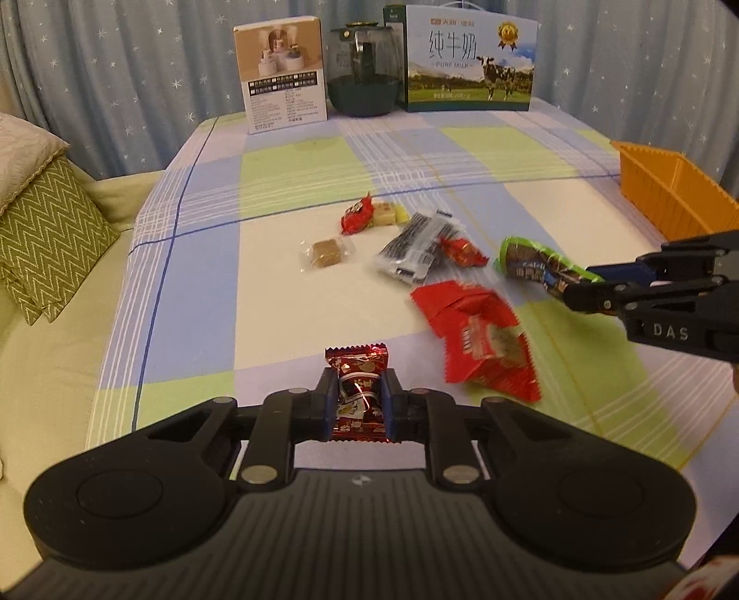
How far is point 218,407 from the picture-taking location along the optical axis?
87 millimetres

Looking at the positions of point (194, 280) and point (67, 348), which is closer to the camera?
point (194, 280)

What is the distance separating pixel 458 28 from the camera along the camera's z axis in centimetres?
44.5

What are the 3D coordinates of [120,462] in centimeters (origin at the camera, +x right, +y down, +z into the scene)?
(-5.1, 3.6, 5.4)

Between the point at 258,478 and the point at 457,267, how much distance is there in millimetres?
245

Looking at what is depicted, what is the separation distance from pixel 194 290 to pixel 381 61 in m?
0.465

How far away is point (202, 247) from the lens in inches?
12.11

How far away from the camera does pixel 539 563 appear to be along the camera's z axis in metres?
0.035

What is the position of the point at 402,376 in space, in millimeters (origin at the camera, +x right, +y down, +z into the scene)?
(26, 53, 211)

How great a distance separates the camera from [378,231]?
1.019 ft

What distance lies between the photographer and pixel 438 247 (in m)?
0.261

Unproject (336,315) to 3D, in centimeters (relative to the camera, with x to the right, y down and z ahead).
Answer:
(-1.8, 1.7, 24.6)

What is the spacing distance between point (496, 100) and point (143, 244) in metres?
0.632

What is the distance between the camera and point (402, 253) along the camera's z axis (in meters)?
0.260

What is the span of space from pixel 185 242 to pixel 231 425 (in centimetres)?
28.3

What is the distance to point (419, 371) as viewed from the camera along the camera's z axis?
0.213 m

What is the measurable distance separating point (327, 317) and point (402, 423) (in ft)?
0.506

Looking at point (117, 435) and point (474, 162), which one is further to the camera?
point (474, 162)

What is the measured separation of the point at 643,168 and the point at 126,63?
4.115 ft

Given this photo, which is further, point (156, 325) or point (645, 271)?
point (156, 325)

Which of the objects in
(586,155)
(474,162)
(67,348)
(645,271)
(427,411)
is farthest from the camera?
(67,348)

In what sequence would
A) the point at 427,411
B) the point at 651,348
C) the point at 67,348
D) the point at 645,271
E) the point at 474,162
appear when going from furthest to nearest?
the point at 67,348 > the point at 474,162 > the point at 651,348 > the point at 645,271 > the point at 427,411

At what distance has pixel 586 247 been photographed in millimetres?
290
